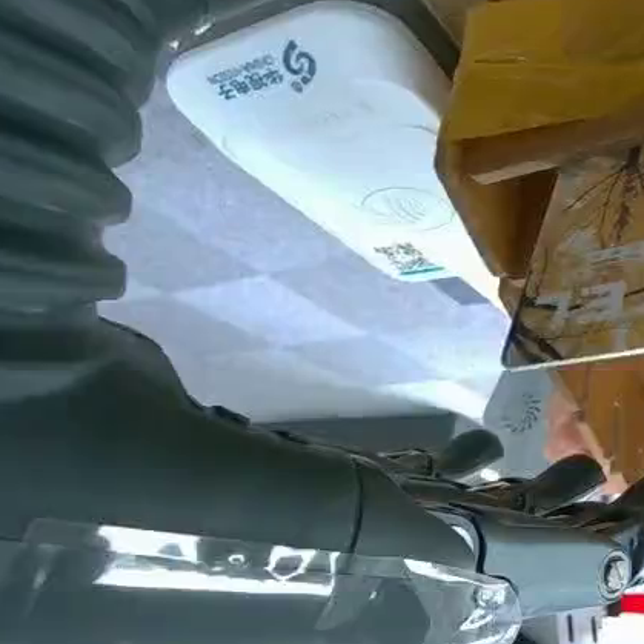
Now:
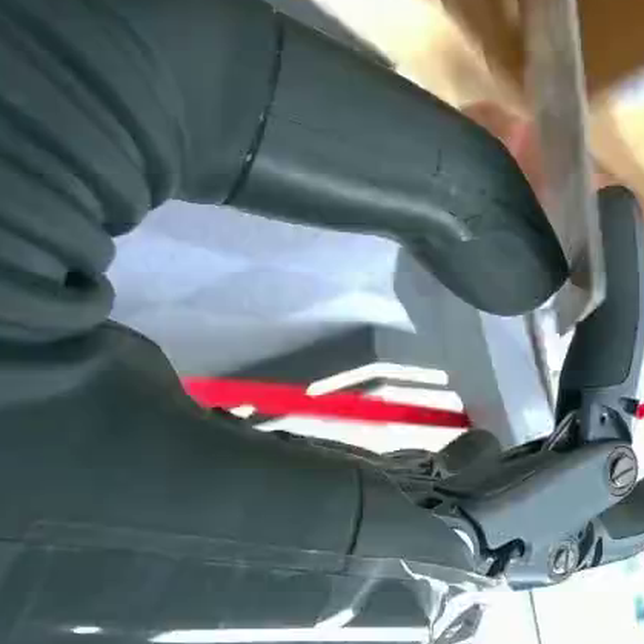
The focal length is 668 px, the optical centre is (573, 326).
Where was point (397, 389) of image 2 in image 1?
hidden
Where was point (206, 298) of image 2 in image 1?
[314, 352]
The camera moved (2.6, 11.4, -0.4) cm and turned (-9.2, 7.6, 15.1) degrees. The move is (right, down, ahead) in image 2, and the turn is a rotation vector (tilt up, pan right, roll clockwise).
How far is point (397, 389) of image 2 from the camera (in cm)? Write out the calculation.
Match in image 1: hidden, so can't triangulate
Depth ≈ 316.2 cm
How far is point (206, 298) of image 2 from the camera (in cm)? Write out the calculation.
Match in image 1: (314, 352)
Lens distortion: small
Corrected for the turn = (314, 352) rotated by (9.2, -7.6, -15.1) degrees = (210, 327)
Disparity in y = 327 - 298 = 29 px
Pixels from centre = 327 - 326 = 1 px
Depth = (focal length · move down - pixels from centre · move ahead) / disparity = (668 · 11.4 - 1 · (-0.4)) / 29 = (7615.2 - (-0.4)) / 29 = 7615.6 / 29 = 262.6 cm
